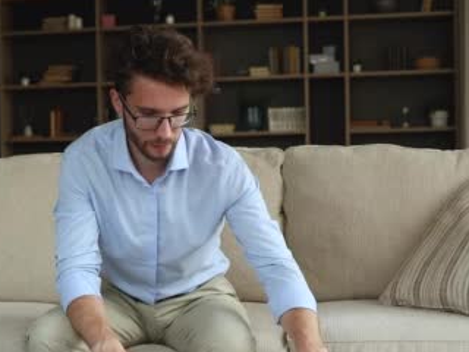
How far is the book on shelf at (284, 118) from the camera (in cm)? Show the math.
Opposite edges: (267, 119), (306, 119)
Real span ≈ 26.6 cm
Apparent span = 306 − 267 = 39 px
Focal length ≈ 990 px
Depth = focal length × real span / apparent span = 990 × 26.6 / 39 = 675.2 cm
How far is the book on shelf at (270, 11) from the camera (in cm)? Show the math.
Opposite edges: (254, 12), (283, 12)
Real span ≈ 19.6 cm
Apparent span = 283 − 254 = 29 px
Depth = focal length × real span / apparent span = 990 × 19.6 / 29 = 669.1 cm
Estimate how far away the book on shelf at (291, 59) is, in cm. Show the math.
Opposite edges: (292, 45), (292, 74)
Real span ≈ 19.9 cm
Apparent span = 74 − 45 = 29 px
Depth = focal length × real span / apparent span = 990 × 19.9 / 29 = 679.3 cm
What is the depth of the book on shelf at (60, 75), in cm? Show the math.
Opposite edges: (42, 74), (74, 73)
Real span ≈ 23.0 cm
Apparent span = √((74 − 42)² + (74 − 73)²) = 32 px
Depth = focal length × real span / apparent span = 990 × 23.0 / 32 = 711.6 cm
